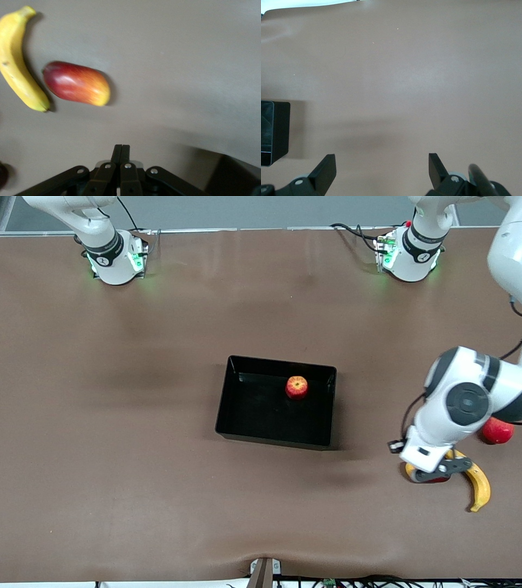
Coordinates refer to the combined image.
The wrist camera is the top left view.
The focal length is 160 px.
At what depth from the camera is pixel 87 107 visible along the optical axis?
12.23 inches

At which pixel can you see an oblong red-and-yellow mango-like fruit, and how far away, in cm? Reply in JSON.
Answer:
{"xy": [78, 84], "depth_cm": 25.2}

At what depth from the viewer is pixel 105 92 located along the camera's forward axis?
0.869ft

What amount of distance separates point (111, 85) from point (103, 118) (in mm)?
67

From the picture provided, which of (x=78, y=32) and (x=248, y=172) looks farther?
(x=78, y=32)

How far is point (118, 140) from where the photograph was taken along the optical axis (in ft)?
1.023

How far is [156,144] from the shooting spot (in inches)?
12.03

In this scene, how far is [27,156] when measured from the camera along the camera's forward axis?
336 millimetres

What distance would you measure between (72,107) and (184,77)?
223 mm

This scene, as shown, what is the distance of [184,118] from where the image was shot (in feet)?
0.966

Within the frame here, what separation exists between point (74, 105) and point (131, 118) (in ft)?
0.376

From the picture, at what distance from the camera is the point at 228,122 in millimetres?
288

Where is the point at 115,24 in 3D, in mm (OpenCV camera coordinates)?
(-30, -137, 287)

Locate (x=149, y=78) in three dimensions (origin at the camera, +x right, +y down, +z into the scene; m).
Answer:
(0.033, -0.039, 0.292)

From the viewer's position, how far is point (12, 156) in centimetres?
33.9

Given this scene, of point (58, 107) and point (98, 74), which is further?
point (58, 107)

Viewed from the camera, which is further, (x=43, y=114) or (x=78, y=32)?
(x=43, y=114)

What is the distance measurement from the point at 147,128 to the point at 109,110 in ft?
0.265
